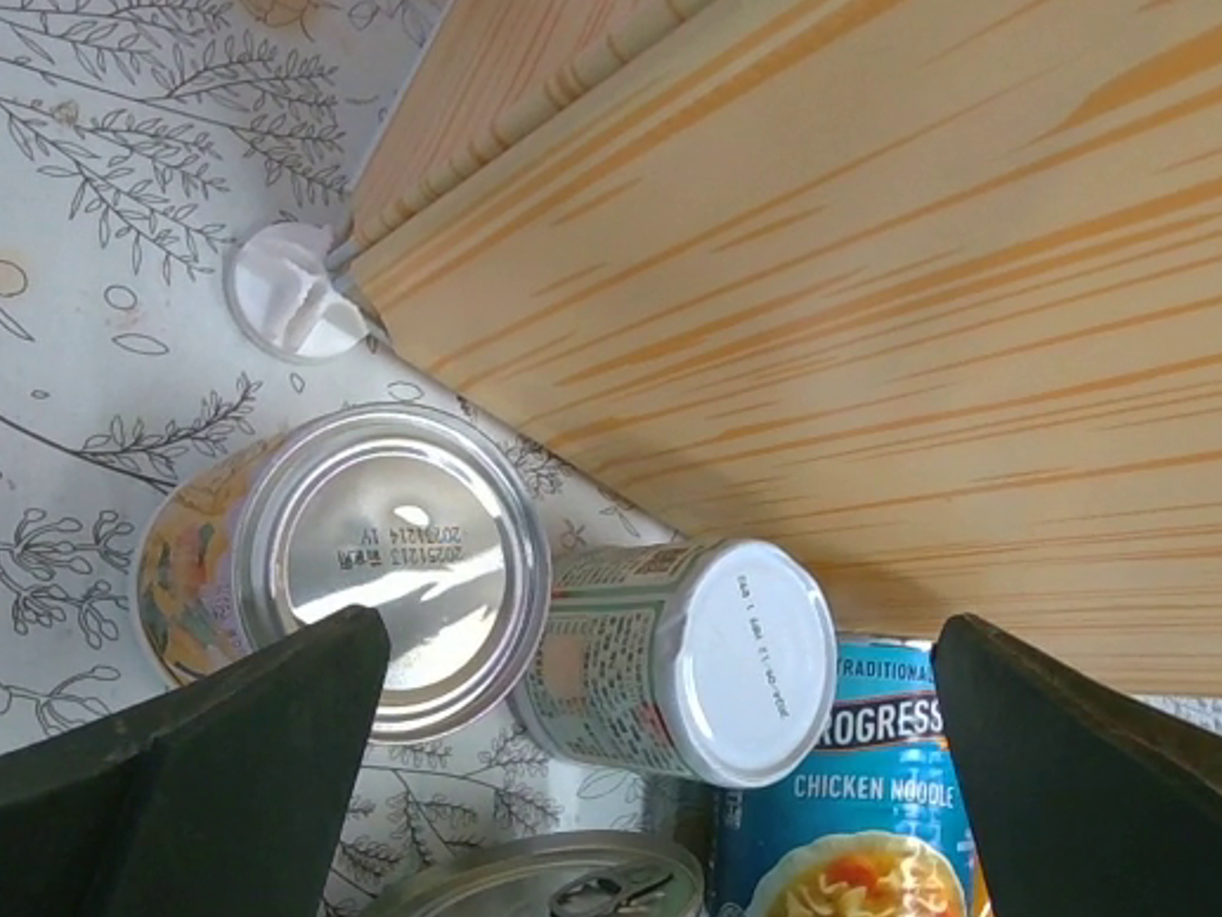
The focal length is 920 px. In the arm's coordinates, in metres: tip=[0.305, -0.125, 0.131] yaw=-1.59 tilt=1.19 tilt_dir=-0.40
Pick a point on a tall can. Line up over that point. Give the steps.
Tall can: at (842, 861)
Where the gripper would land: (497, 638)
Offset right in the picture ≈ 0.122 m
Offset up in the picture ≈ -0.061 m
Picture right, in the arm's axes = (cos(yaw), sin(yaw)) = (cos(-1.59), sin(-1.59)) = (-0.019, -1.000)
Picture up, in the arm's axes = (-sin(yaw), cos(yaw)) = (1.000, -0.019)
Move = offset right * picture right + offset up * picture up = 0.122 * (-0.019, -1.000) + (-0.061) * (1.000, -0.019) = (-0.063, -0.121) m
Goal = tip + move = (0.305, -0.125) + (-0.063, -0.121) = (0.242, -0.246) m
Distance to move = sqrt((-0.063)^2 + (-0.121)^2) = 0.136 m
Lined up before the move (within 0.02 m)? 0.136 >= 0.02, so no
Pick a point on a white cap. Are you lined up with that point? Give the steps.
White cap: at (748, 636)
Where the gripper would land: (497, 638)
Offset right in the picture ≈ 0.080 m
Offset up in the picture ≈ 0.003 m
Picture right, in the arm's axes = (cos(yaw), sin(yaw)) = (cos(-1.59), sin(-1.59)) = (-0.019, -1.000)
Picture up, in the arm's axes = (-sin(yaw), cos(yaw)) = (1.000, -0.019)
Move = offset right * picture right + offset up * picture up = 0.080 * (-0.019, -1.000) + 0.003 * (1.000, -0.019) = (0.001, -0.080) m
Goal = tip + move = (0.305, -0.125) + (0.001, -0.080) = (0.306, -0.205) m
Distance to move = sqrt(0.001^2 + (-0.080)^2) = 0.080 m
Lined up (within 0.02 m)? 0.080 >= 0.02, so no
